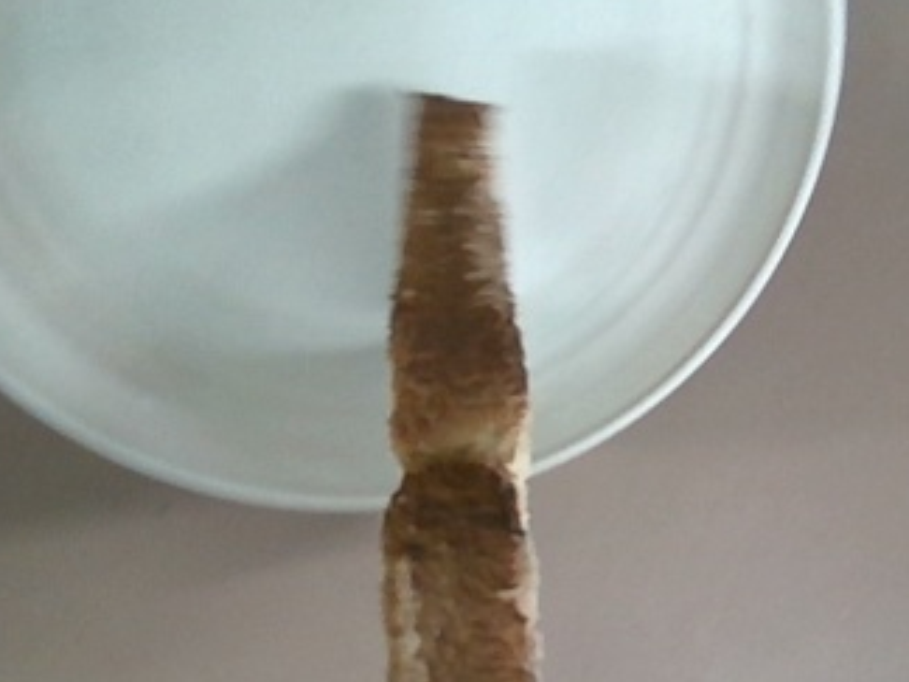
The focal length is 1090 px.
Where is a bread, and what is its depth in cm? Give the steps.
Position in the image: (461, 616)
Edge pixels: (384, 518), (524, 511)
Span in the image = sqrt((524 - 384)**2 + (518 - 511)**2) = 140 px
Physical span ~ 1.6 cm
Depth = focal length * physical span / span in the image = 1090 * 1.6 / 140 = 12.5 cm
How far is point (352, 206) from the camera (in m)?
0.239
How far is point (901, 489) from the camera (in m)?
0.343
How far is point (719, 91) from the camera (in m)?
0.243
